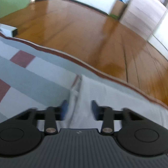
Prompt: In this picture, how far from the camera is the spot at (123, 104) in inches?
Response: around 9.6 inches

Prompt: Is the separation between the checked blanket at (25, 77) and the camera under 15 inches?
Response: yes

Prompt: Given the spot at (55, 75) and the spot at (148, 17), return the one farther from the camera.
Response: the spot at (148, 17)

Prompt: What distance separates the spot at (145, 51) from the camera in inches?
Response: around 27.1 inches

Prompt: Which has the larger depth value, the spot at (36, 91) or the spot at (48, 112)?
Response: the spot at (36, 91)

